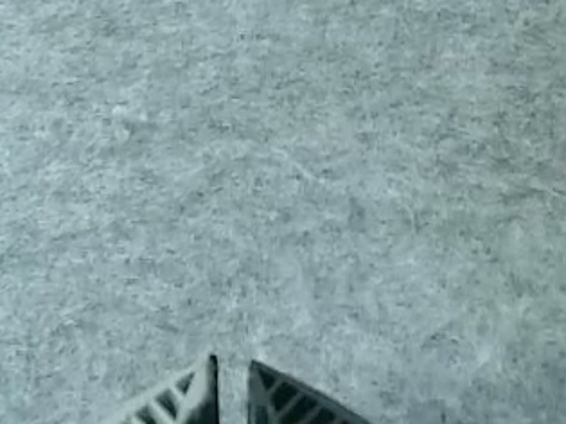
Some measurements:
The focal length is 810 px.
Need to know if pixel (17,114) is further from the camera than pixel (500,218).
1. No 2. Yes

2

How far is pixel (194,272) from me, looking through this camera?
1. 459 mm 2. 249 mm

2

Can you tell if pixel (117,272) is closer to the camera than pixel (536,38)?
1. No 2. Yes

2

If I'm looking through this camera, how far away is pixel (511,110)?
1. 390 mm 2. 274 mm 3. 556 mm 4. 193 mm

2

